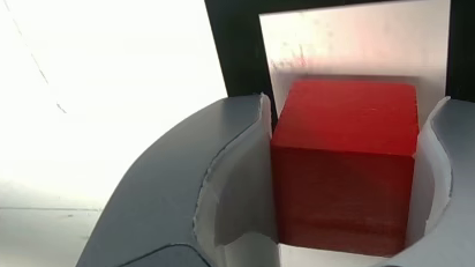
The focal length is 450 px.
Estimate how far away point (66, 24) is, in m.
0.17
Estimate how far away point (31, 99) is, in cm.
19.5
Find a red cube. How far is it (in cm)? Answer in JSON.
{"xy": [345, 165], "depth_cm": 11.6}
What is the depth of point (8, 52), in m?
0.18
